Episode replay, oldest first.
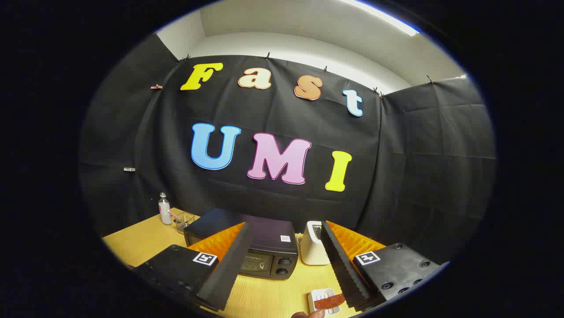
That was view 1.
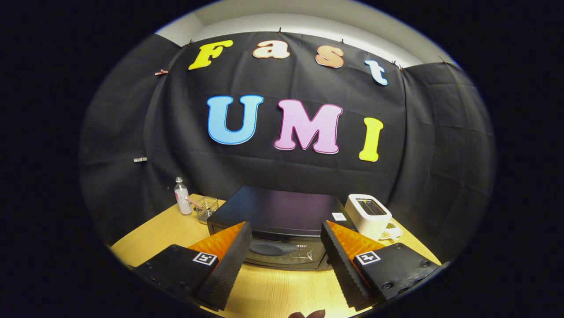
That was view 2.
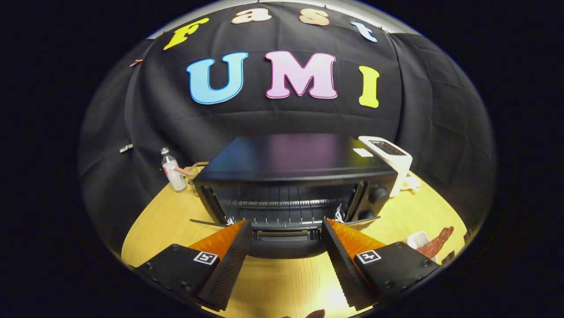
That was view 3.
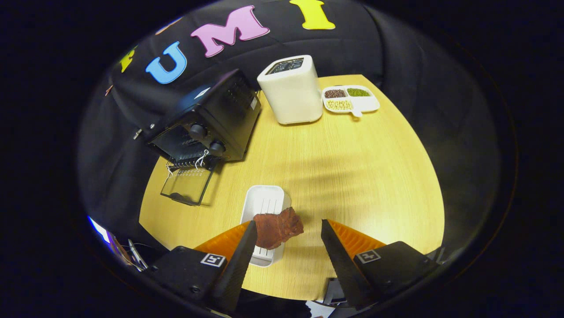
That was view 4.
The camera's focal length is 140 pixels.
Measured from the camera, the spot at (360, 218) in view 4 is 20.3 centimeters away.
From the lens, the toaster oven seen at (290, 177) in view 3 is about 18.8 centimeters away.
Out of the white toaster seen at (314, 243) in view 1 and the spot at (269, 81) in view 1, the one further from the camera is the spot at (269, 81) in view 1.
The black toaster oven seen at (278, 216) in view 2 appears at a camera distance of 29.5 centimeters.
